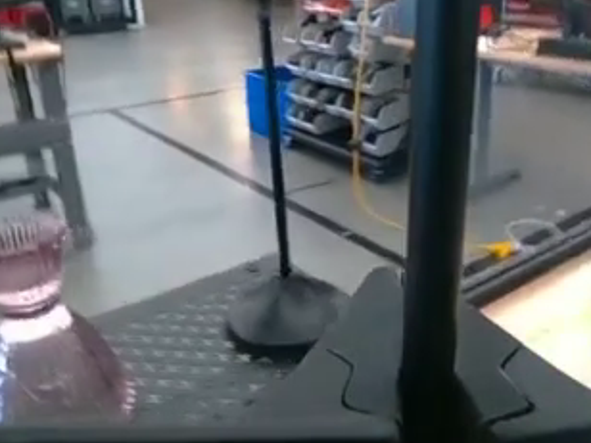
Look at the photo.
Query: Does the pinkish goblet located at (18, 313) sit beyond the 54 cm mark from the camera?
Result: No.
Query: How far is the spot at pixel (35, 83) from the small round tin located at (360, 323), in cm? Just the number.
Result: Not visible.
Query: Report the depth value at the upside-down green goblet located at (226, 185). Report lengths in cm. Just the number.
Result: Not in the image.
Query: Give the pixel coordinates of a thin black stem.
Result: (428, 321)
